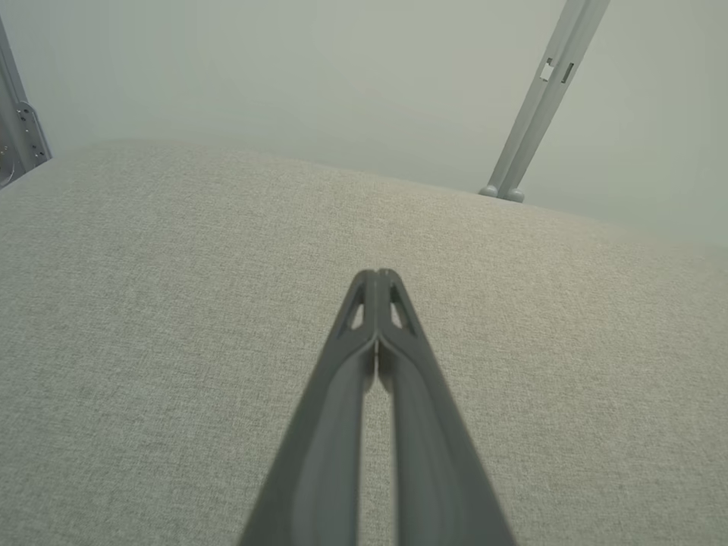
Operator: Estimate how far from the lens the spot at (101, 437) is. No need to be exact.
Robot: 19 cm.
Operator: Looking at this photo, what's the depth of the spot at (450, 333)? No need to be exact.
Robot: 27 cm.
Operator: How far away from the viewer does the spot at (250, 414) sit? No need to be exact.
Robot: 21 cm.
Operator: camera to the spot at (243, 434) distance pls
No need to be exact.
Robot: 20 cm.
Operator: which of the spot at (243, 301) and the spot at (273, 137) does the camera see from farther away
Robot: The spot at (273, 137).
Operator: What distance is the spot at (226, 31) from the camera at? No need to be exact.
Robot: 59 cm.
Operator: The spot at (243, 434) to the spot at (250, 414), how far? No need to be exact.
Robot: 1 cm.
Operator: Roughly how far is the spot at (226, 31) from the spot at (101, 437) in the actual scene? No need to be exact.
Robot: 64 cm.
